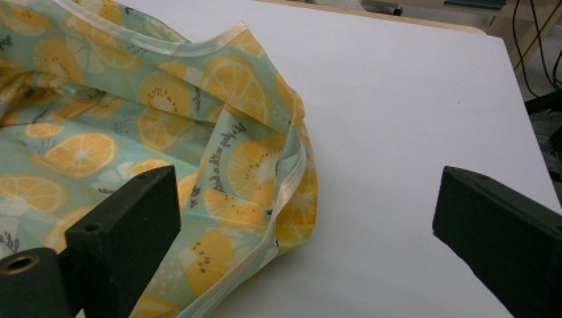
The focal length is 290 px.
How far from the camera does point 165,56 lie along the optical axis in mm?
173

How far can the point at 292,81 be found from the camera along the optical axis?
0.924ft

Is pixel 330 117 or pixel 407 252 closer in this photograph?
pixel 407 252

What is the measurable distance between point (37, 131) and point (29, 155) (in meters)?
0.084

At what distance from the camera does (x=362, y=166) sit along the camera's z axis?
0.207 meters

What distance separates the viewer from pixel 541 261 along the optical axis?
6.2cm

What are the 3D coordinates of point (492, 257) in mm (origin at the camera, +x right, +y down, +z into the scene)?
(55, 26, 75)

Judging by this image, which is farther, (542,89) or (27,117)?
(542,89)

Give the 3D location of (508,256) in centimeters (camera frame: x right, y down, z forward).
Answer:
(5.6, 2.4, 7.0)

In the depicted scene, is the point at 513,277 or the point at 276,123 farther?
the point at 276,123

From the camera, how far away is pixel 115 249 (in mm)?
64

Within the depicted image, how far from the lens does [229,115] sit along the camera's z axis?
0.175 m

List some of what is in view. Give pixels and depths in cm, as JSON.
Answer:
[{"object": "lemon-print fabric bag", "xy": [165, 153], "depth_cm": 21.1}]

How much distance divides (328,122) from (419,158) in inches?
2.96

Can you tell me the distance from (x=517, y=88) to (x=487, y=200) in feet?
0.911

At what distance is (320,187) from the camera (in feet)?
0.639

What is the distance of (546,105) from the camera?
1009 millimetres

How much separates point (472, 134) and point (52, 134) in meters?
0.335
